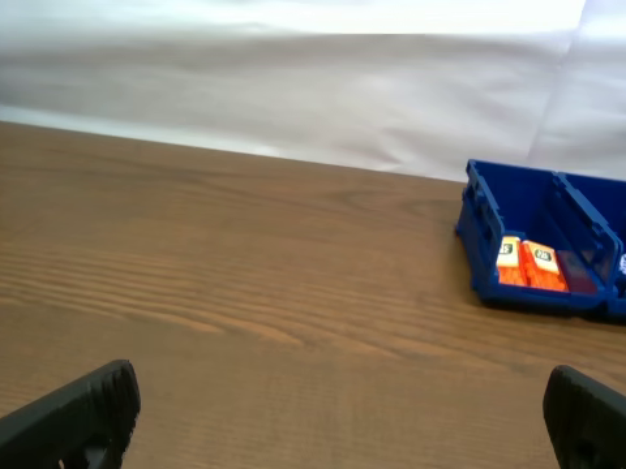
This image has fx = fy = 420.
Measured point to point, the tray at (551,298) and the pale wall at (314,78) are 39.3cm apart.
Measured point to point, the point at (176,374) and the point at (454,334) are 21.9cm apart.
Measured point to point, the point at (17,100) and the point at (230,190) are 38.9cm apart.
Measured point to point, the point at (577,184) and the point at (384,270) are 24.3cm apart.
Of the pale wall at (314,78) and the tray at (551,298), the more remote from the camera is the pale wall.
